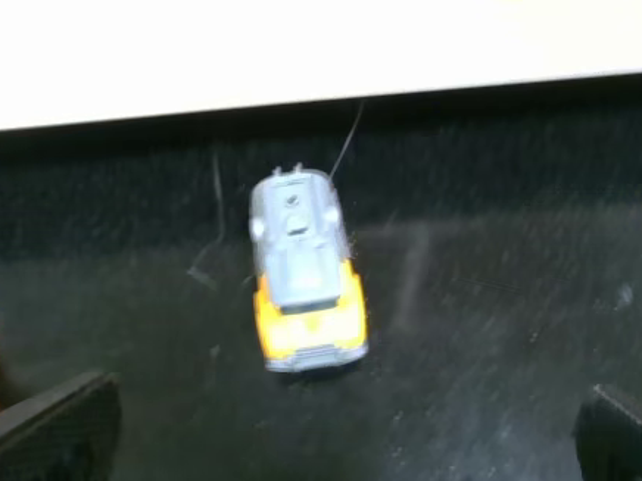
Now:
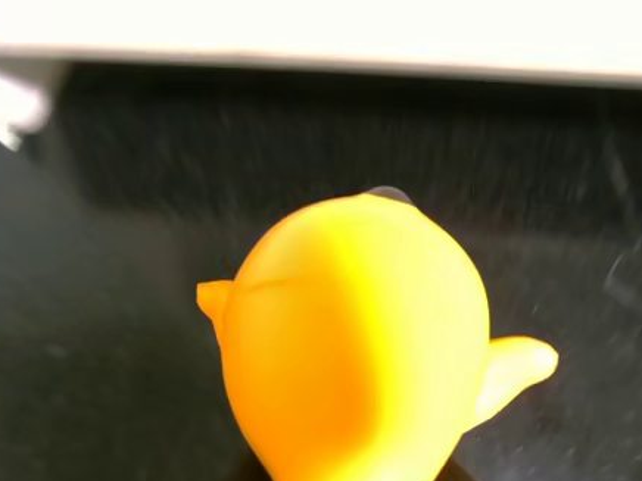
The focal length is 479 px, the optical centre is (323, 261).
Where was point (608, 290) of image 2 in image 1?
[190, 277]
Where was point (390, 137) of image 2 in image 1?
[43, 182]
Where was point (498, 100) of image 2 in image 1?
[135, 138]
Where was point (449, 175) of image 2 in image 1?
[84, 206]
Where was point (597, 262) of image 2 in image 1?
[186, 257]
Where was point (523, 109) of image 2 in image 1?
[153, 142]
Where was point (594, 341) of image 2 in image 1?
[171, 320]
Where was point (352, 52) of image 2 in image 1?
out of view
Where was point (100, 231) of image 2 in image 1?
out of view
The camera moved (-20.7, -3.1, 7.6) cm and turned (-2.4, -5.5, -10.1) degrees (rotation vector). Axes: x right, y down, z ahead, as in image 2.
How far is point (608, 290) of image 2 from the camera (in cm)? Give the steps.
Match in image 1: (190, 277)
Lens distortion: small
With the camera's turn undone = (190, 277) rotated by (2.4, 5.5, 10.1) degrees = (239, 238)
Parallax in x = 239 − 608 = -369 px
Pixels from centre = 239 − 323 = -84 px
Depth = (focal length × move right − pixels from centre × move ahead) / parallax = (479 × (-20.7) − (-84) × 7.6) / (-369) = (-9915.3 − (-638.4)) / (-369) = -9276.9 / (-369) = 25.1 cm
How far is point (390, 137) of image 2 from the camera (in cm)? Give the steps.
Match in image 1: (43, 182)
Lens distortion: small
With the camera's turn undone = (43, 182) rotated by (2.4, 5.5, 10.1) degrees = (118, 123)
Parallax in x = 118 − 390 = -272 px
Pixels from centre = 118 − 323 = -205 px
Depth = (focal length × move right − pixels from centre × move ahead) / parallax = (479 × (-20.7) − (-205) × 7.6) / (-272) = (-9915.3 − (-1558)) / (-272) = -8357.3 / (-272) = 30.7 cm
